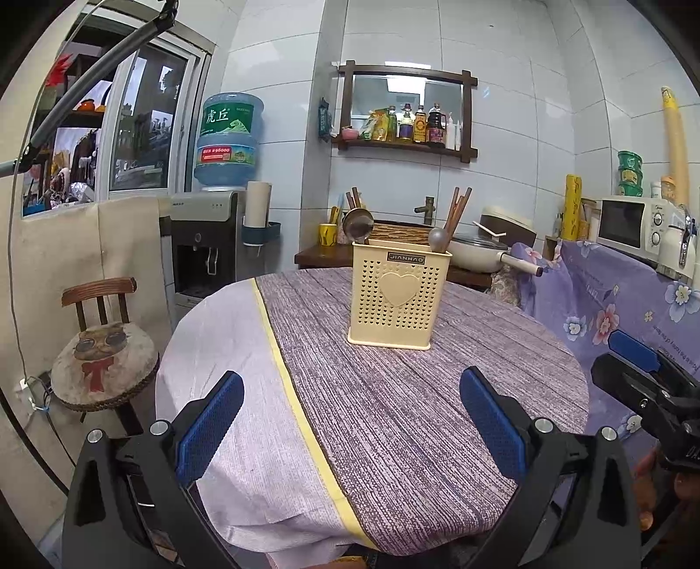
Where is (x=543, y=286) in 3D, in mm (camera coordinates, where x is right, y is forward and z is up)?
(740, 839, 30)

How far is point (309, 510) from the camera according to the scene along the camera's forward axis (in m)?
0.152

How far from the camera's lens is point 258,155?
3.305 ft

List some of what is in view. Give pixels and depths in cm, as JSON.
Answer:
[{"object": "utensil holder", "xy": [399, 297], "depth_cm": 38.1}]

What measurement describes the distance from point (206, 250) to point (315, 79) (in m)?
0.868

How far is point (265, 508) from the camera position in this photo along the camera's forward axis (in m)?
0.151

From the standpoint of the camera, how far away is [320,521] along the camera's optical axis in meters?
0.145

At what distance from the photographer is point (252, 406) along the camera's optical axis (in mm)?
257

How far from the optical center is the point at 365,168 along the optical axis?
52.23 inches

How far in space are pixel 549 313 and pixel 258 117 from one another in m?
1.388

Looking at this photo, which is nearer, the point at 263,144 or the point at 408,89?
the point at 263,144

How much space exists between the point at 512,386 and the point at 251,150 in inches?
42.84

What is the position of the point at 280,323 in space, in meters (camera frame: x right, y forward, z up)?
(-0.123, 0.456, -0.051)

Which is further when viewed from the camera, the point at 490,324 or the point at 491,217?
the point at 491,217

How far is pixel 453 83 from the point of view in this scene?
3.525ft

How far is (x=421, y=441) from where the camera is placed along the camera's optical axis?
0.754 feet

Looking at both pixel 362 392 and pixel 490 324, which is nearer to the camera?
pixel 362 392

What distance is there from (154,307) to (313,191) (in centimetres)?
86.6
